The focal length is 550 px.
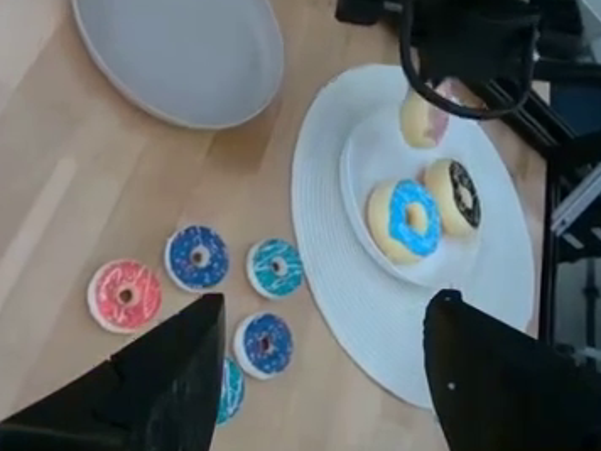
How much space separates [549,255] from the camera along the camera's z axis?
722 mm

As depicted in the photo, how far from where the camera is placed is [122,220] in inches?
15.01

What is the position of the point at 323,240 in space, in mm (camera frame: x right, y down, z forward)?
(19, 13, 488)

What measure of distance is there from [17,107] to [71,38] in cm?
7.2

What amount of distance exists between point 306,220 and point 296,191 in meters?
0.03

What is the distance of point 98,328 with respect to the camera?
1.158 ft

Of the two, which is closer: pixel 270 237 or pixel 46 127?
pixel 46 127

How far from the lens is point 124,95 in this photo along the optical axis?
1.305 ft

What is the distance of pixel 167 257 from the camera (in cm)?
38.7

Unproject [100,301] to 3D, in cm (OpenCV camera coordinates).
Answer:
(-12.9, 4.9, 34.5)

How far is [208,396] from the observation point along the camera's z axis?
3.48 inches

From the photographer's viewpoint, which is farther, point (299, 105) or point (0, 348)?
point (299, 105)

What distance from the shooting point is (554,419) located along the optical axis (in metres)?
0.06

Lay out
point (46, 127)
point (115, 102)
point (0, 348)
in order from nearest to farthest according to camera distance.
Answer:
point (0, 348), point (46, 127), point (115, 102)

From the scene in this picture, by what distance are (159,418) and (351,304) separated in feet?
1.42

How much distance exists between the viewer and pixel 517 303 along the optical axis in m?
0.64

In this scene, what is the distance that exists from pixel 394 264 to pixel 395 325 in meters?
0.06

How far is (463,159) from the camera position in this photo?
2.136 feet

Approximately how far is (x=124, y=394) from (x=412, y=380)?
482mm

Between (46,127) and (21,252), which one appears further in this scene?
(46,127)

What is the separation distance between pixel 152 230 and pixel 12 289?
4.03 inches

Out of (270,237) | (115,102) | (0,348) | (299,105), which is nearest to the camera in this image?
(0,348)

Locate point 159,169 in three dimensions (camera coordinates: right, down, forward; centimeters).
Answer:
(-10.7, -4.2, 41.0)
